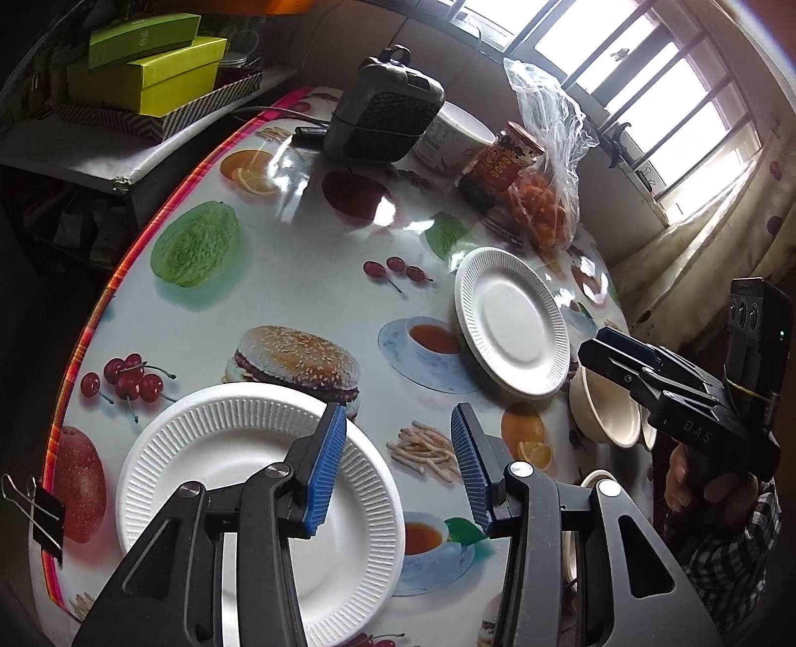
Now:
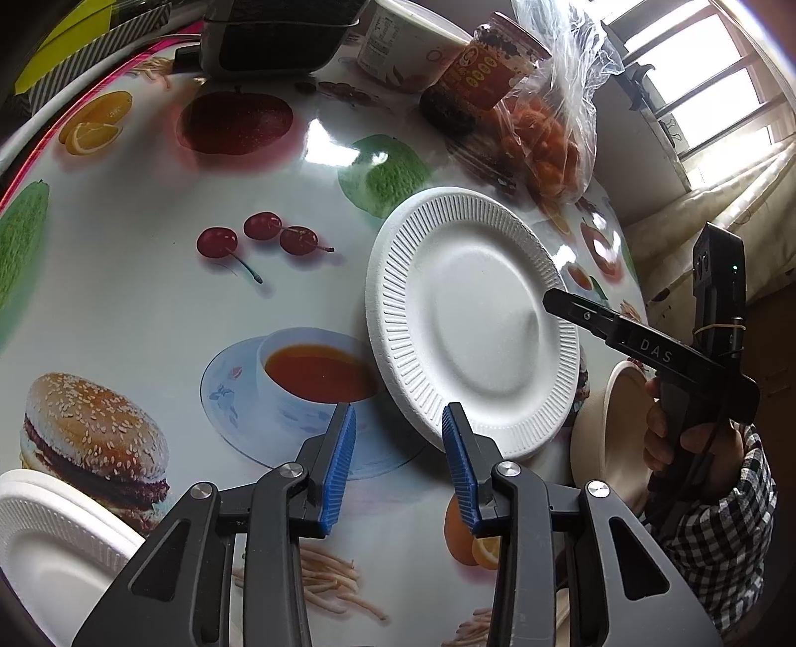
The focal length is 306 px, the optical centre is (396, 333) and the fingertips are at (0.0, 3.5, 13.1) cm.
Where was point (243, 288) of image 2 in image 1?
[392, 294]
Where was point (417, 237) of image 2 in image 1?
[474, 275]
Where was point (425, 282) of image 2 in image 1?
[479, 298]
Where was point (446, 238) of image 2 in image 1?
[488, 275]
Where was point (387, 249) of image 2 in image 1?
[462, 280]
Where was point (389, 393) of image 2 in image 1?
[472, 352]
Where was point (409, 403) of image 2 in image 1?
[481, 355]
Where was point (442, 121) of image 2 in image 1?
[473, 198]
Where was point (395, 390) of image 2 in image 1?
[475, 352]
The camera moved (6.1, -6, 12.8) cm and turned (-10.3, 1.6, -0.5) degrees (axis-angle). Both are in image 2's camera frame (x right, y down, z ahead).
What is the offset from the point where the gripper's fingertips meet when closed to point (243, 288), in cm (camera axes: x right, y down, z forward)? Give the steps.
Match in image 1: (392, 294)
Lens distortion: too large to triangulate
Depth by eye: about 12.7 cm
Right of the camera: about -7.0 cm
Down from the camera: about -2.1 cm
From the fingertips = (right, down, depth) - fingertips = (-7.0, -2.1, 12.7) - (0.0, 3.5, 13.1) = (-7.0, -5.6, -0.4) cm
If I closed now, would that point be between the fingertips? no
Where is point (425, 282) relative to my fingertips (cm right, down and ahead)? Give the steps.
Match in image 1: (479, 298)
Lens distortion: too large to triangulate
Depth by eye: about 16.8 cm
Right of the camera = (x - centre x) * depth / focal length = (425 - 396) * 16.8 / 306 = 1.6 cm
Down from the camera = (y - centre y) * depth / focal length = (282 - 333) * 16.8 / 306 = -2.8 cm
From the fingertips = (right, down, depth) - fingertips = (1.6, -2.8, 16.8) - (0.0, 3.5, 13.1) = (1.6, -6.3, 3.7) cm
If I closed now, would that point be between the fingertips? no
